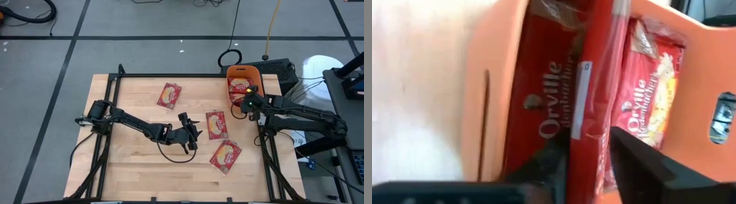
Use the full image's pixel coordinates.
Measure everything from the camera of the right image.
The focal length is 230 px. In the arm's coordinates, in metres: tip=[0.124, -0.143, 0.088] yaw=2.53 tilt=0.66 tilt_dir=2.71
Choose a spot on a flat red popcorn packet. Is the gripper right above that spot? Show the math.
Flat red popcorn packet: at (597, 48)
Where the gripper would land: (546, 115)
Error right in the image ≈ -0.008 m (measured in the arm's xy plane; from this camera angle, the point appears right of the landing spot)
Error up in the image ≈ 0.042 m
Image right, in the arm's axes = (cos(yaw), sin(yaw)) = (cos(2.53), sin(2.53)) = (-0.819, 0.574)
Image up, in the arm's axes = (-sin(yaw), cos(yaw)) = (-0.574, -0.819)
Move = error right × image right + error up × image up = -0.008 × (-0.819, 0.574) + 0.042 × (-0.574, -0.819) = (-0.018, -0.039) m
Goal = tip + move = (0.124, -0.143) + (-0.018, -0.039) = (0.106, -0.182) m
Distance to move = √((-0.018)² + (-0.039)²) = 0.043 m
Lined up (within 0.02 m)? 0.043 ≥ 0.02, so no
